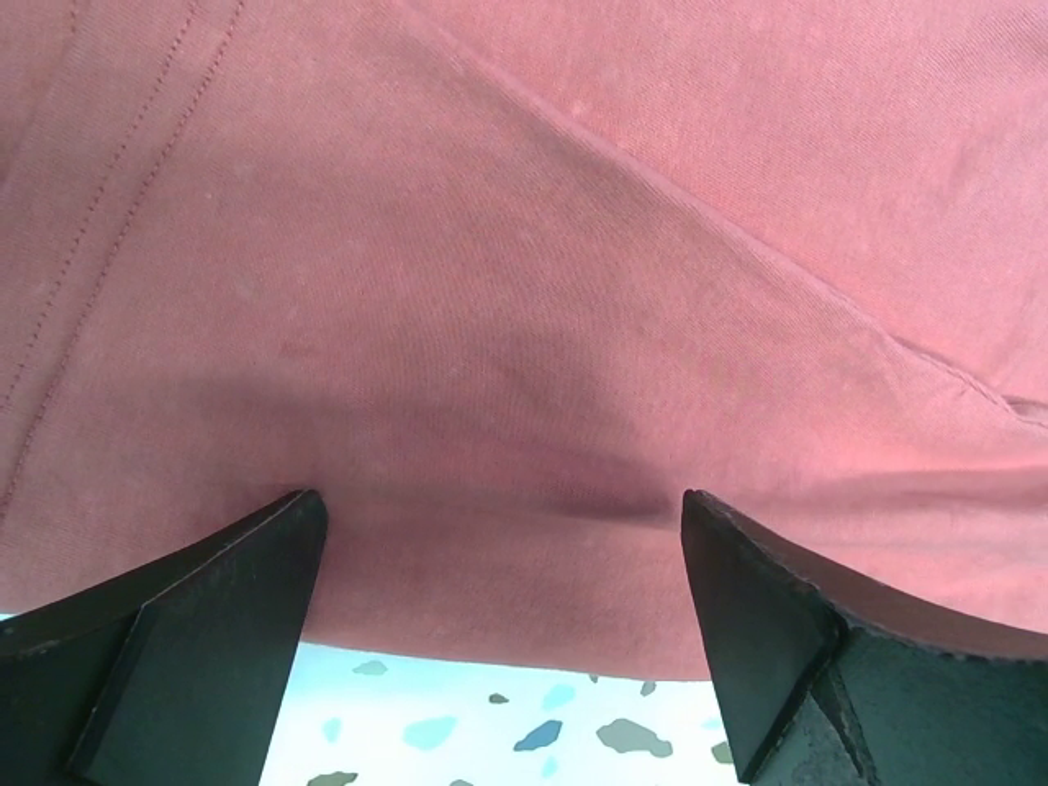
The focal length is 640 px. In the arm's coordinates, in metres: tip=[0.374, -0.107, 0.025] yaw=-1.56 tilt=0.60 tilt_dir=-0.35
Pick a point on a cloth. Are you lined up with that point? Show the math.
Cloth: pixel (524, 295)
Going straight down, the gripper lands at: (490, 483)
Offset right in the image ≈ 0.009 m
Offset up in the image ≈ 0.046 m
Image right, in the arm's axes = (cos(yaw), sin(yaw)) = (cos(-1.56), sin(-1.56)) = (0.011, -1.000)
Image up, in the arm's axes = (-sin(yaw), cos(yaw)) = (1.000, 0.011)
Move = offset right · image right + offset up · image up = 0.009 · (0.011, -1.000) + 0.046 · (1.000, 0.011) = (0.046, -0.008) m
Goal = tip + move = (0.374, -0.107) + (0.046, -0.008) = (0.420, -0.115) m
Length of the move = √(0.046² + (-0.008)²) = 0.047 m
Lined up (within 0.02 m)? 0.047 ≥ 0.02, so no
